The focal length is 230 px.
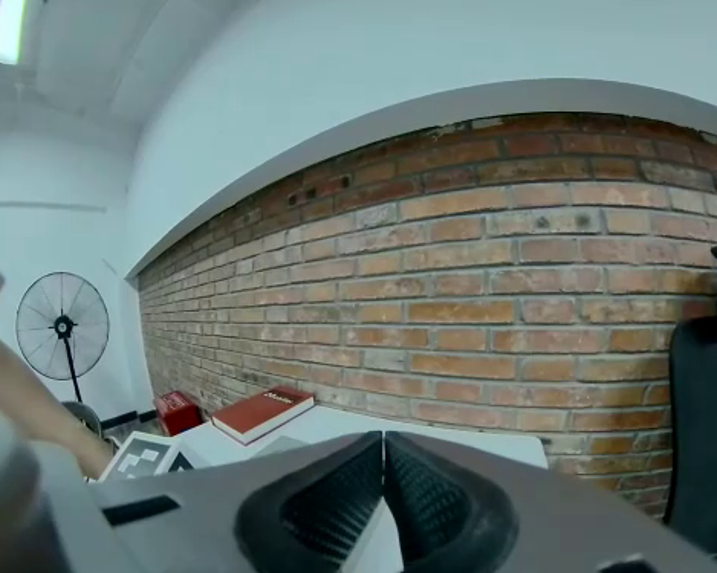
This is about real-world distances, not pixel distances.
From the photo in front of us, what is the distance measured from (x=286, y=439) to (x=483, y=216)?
61.6 cm

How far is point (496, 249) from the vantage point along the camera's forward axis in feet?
1.322

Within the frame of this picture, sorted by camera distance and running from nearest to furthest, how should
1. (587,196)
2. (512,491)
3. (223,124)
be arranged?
(512,491) → (587,196) → (223,124)

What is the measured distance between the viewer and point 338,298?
1.938 ft

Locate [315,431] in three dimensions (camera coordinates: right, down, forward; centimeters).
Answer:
(-11.0, 34.0, 48.6)

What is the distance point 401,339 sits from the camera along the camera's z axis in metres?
0.502

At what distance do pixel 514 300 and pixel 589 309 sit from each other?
0.150 meters

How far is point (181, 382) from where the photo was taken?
1.233 m

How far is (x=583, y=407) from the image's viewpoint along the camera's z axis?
0.290 metres

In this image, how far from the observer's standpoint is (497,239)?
1.317 ft

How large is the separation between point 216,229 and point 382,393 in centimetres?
93.4

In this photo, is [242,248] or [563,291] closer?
[563,291]

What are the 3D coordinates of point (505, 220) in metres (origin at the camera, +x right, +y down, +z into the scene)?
(0.283, -0.136, 0.394)

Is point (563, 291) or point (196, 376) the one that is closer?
point (563, 291)

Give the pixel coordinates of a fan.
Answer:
[60,329]

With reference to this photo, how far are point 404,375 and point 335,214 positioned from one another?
438 millimetres

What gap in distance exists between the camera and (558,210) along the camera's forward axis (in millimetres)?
338

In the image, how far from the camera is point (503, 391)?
1.250ft
